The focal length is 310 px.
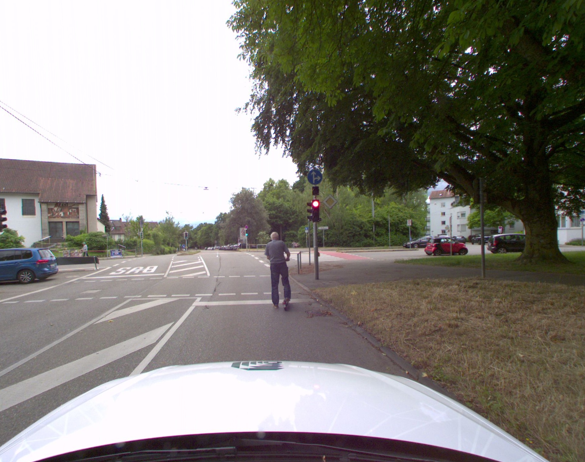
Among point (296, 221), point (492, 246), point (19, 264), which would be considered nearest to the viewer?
point (19, 264)

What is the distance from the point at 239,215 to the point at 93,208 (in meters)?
22.5

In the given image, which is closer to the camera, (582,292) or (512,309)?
(512,309)

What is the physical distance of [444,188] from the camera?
14.6m

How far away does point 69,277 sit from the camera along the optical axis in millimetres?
14480

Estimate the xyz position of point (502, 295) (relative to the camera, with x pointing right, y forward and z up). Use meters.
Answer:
(3.89, 6.38, -1.21)

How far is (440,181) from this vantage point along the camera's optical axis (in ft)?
59.6

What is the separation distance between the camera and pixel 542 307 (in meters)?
5.41

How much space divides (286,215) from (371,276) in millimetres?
49918

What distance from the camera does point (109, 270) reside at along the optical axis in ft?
57.3

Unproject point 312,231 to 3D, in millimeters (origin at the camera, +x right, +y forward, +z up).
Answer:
(2569, 45086, -50)

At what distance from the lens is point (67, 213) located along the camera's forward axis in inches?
1533

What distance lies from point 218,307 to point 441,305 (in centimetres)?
466

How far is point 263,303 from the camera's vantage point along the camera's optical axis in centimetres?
770

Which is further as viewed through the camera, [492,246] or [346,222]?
[346,222]

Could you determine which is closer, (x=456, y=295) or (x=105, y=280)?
(x=456, y=295)

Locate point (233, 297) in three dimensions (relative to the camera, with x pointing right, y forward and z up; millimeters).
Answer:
(-1711, 8598, -1873)

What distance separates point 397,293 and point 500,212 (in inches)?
486

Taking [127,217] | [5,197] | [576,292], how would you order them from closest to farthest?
[576,292] → [5,197] → [127,217]

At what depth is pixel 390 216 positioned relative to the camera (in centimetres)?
4214

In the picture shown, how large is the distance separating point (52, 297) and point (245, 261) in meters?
14.4

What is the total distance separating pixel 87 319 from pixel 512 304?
789cm

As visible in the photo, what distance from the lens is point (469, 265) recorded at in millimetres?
14394
